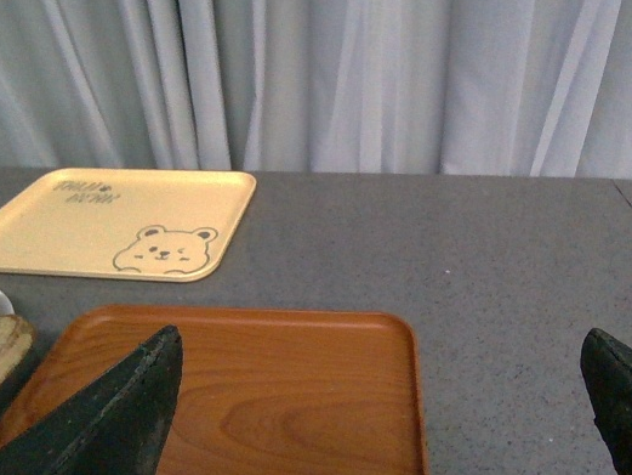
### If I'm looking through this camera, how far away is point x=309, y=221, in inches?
About 23.2 inches.

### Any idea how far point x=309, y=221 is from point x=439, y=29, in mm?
About 280 millimetres.

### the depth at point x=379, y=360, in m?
About 0.404 metres.

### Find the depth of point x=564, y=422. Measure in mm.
About 348 millimetres.

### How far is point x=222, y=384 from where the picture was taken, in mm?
About 392 millimetres.

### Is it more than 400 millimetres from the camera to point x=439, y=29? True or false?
True.

